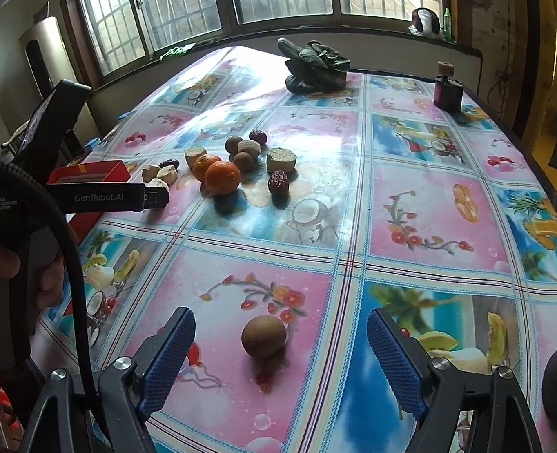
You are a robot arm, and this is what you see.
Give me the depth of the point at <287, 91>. 47.6 centimetres
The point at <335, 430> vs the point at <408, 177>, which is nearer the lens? The point at <335, 430>
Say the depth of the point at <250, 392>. 12.1 centimetres
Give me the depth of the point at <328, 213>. 21.1 centimetres
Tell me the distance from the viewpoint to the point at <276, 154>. 25.6 centimetres
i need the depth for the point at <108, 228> 24.8 centimetres
